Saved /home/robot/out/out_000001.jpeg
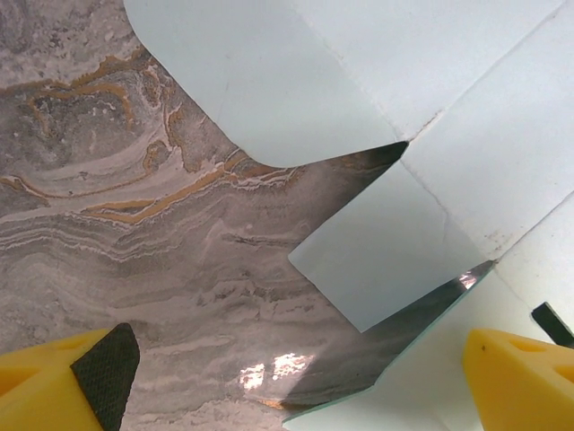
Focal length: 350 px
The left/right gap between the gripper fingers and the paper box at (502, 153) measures 0.055m to the right.
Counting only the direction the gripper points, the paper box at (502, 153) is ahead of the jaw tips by 0.023m.
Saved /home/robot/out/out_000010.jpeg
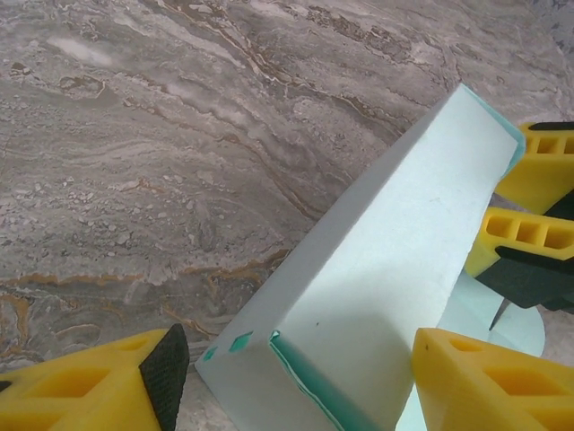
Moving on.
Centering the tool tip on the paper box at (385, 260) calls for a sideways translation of 0.026m to the right.
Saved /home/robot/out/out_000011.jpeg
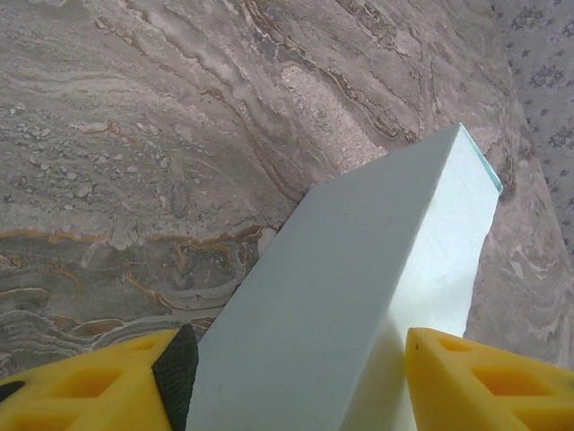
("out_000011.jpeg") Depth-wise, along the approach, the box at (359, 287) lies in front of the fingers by 0.021m.
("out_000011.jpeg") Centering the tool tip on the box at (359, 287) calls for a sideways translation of 0.020m to the right.
